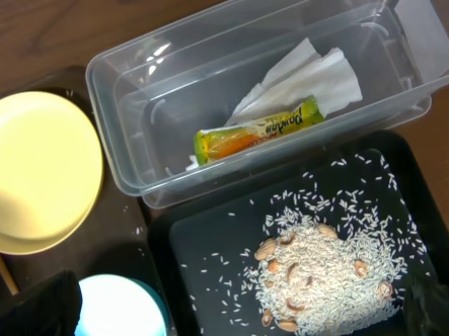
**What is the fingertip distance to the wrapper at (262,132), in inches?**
9.9 in

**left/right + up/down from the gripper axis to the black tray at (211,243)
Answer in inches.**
left by 1.2 in / down by 5.4 in

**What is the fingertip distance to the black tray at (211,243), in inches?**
10.3 in

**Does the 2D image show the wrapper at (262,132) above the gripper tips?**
yes

